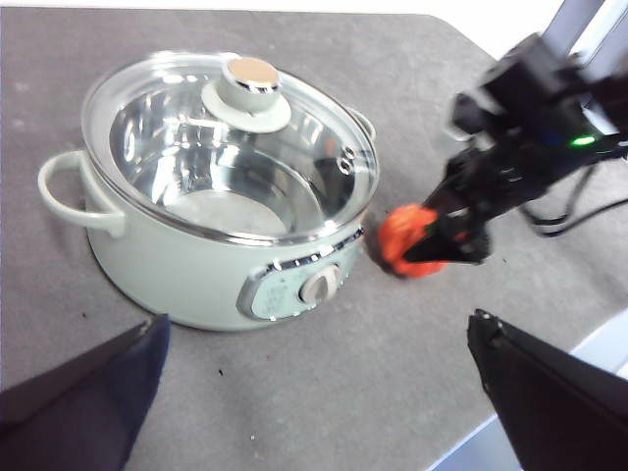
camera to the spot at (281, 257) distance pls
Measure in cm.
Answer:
32.1 centimeters
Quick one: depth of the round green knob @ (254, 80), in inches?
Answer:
13.1 inches
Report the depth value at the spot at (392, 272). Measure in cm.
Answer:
51.2 centimeters
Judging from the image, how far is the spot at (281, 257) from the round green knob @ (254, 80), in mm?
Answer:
134 millimeters
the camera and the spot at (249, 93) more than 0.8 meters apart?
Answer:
no
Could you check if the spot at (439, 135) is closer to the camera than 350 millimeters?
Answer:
no
